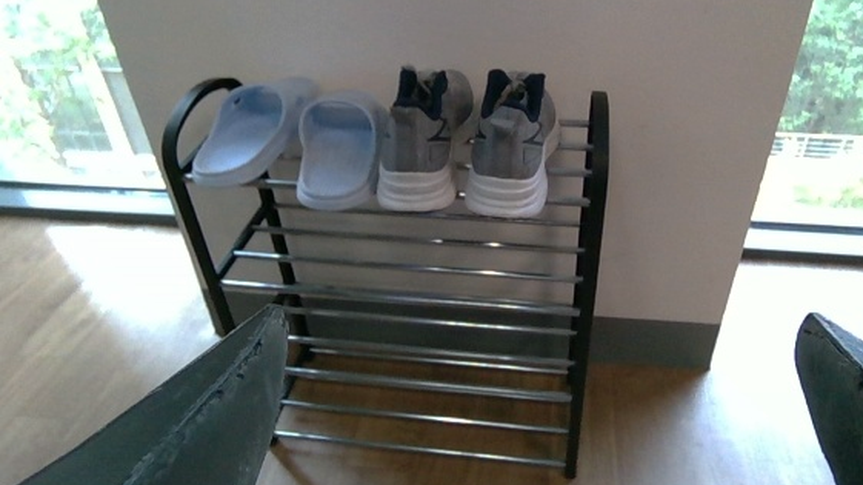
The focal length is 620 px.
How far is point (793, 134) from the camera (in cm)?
121.0
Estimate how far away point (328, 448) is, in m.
0.94
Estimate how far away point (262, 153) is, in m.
0.65
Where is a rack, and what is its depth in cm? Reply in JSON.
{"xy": [422, 384], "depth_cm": 100.9}
